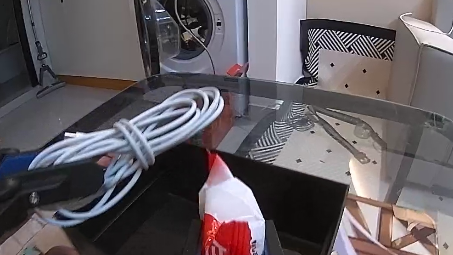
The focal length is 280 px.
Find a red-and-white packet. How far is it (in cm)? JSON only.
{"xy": [234, 225], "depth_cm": 10.3}
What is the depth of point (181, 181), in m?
0.266
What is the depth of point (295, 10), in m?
1.203
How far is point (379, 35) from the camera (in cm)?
125.5
